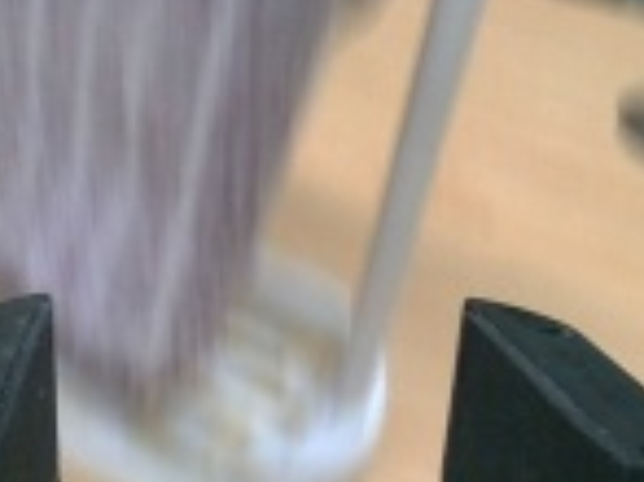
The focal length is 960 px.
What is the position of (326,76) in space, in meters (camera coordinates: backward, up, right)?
(-0.354, 0.058, 0.000)

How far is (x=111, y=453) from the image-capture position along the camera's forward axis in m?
0.19

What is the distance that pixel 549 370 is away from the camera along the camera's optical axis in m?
0.09

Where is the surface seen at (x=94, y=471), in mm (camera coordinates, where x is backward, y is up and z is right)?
(-205, -51, -51)

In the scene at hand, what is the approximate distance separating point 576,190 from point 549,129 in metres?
0.03

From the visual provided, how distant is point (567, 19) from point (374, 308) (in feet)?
0.88

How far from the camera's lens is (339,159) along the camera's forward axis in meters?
0.32

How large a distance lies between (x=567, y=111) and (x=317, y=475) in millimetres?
209

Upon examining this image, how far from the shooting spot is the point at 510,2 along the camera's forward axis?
0.42 m

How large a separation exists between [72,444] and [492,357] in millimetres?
126

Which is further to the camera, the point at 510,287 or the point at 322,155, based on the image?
the point at 322,155

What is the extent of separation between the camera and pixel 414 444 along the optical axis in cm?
23.0

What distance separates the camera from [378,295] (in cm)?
17.9

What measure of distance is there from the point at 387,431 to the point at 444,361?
0.101ft

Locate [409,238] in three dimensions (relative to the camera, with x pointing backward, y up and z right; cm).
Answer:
(-17.1, 0.0, 1.5)

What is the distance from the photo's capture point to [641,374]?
262 mm

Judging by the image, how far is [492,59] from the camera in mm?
379

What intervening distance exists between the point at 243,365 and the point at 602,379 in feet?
0.47

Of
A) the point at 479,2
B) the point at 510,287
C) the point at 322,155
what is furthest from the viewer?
the point at 322,155

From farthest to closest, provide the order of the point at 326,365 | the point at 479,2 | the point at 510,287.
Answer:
the point at 510,287 > the point at 326,365 > the point at 479,2

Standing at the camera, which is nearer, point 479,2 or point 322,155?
point 479,2

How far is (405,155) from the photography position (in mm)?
160
